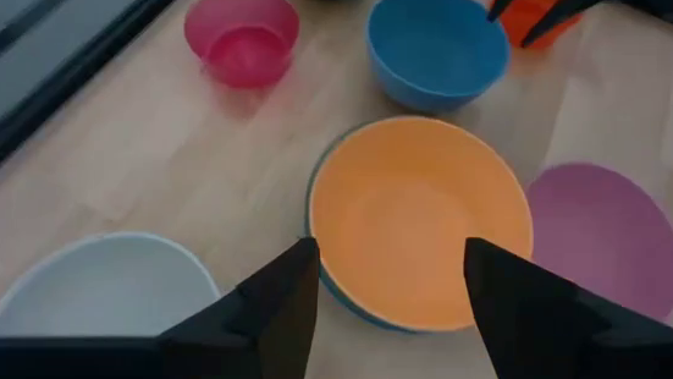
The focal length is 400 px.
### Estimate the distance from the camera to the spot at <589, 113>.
45.9 cm or so.

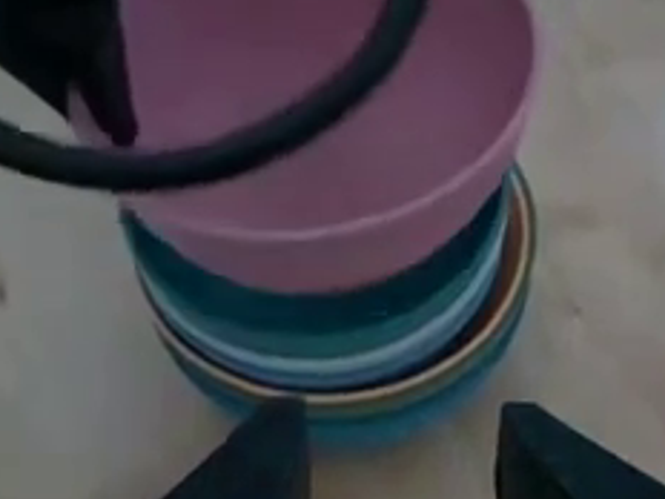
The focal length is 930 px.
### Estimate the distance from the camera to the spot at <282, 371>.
34.2 cm or so.

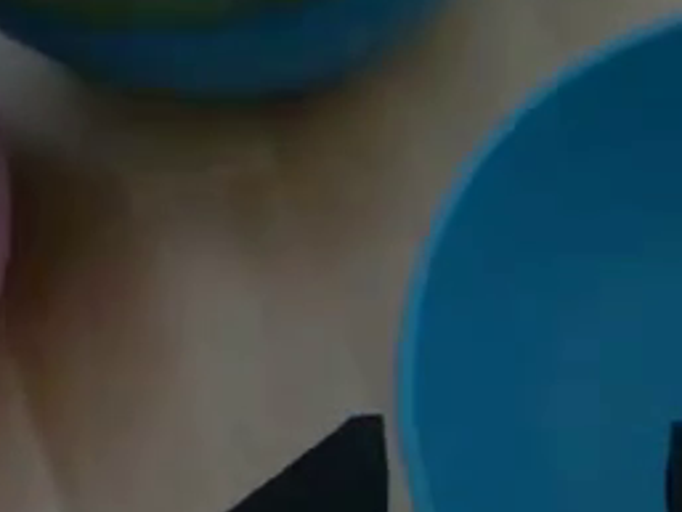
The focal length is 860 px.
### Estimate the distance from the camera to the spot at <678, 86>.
17.3 cm or so.

